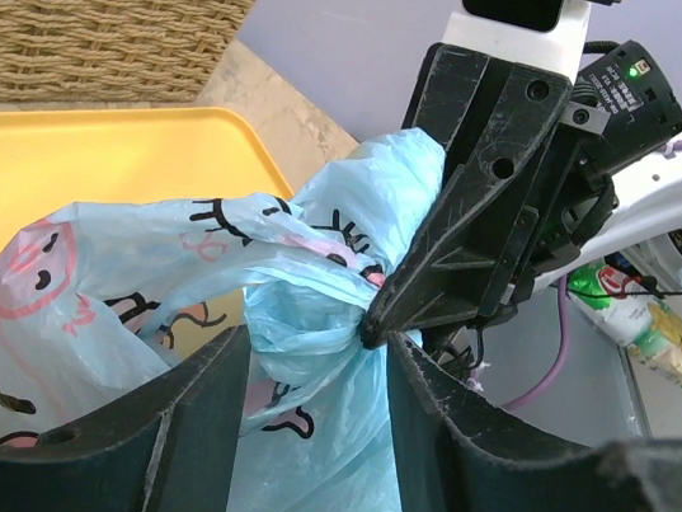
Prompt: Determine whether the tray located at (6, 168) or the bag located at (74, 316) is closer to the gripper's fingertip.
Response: bag

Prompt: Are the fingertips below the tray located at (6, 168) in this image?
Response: yes

